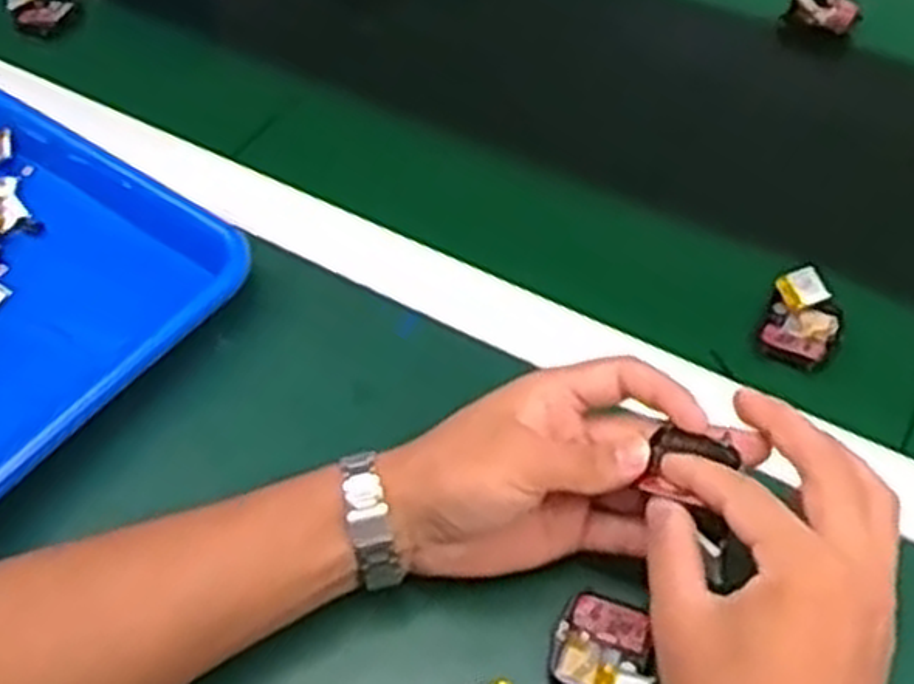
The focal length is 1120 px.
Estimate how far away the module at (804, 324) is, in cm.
57.0
